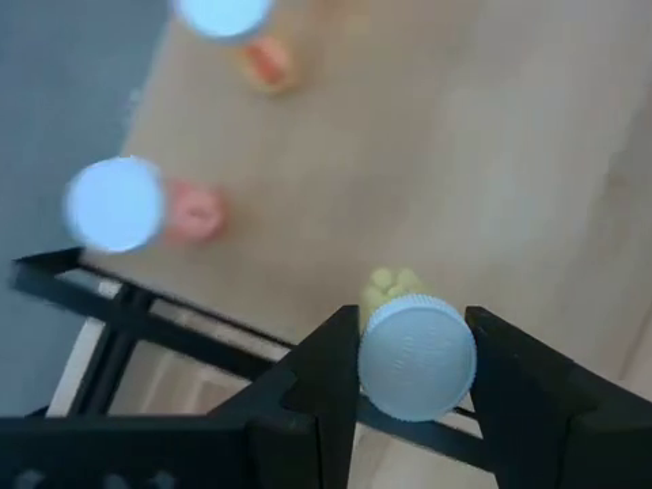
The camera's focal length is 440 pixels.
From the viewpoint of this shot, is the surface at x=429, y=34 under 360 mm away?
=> yes
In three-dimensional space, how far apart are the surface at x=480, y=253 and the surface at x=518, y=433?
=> approx. 116 mm
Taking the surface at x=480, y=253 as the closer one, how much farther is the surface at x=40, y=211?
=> approx. 1035 mm
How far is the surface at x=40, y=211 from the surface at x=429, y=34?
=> approx. 1293 mm
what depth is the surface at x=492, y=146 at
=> approx. 177 mm
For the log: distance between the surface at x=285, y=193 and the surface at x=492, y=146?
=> approx. 88 mm
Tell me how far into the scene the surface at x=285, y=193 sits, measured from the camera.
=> approx. 187 mm
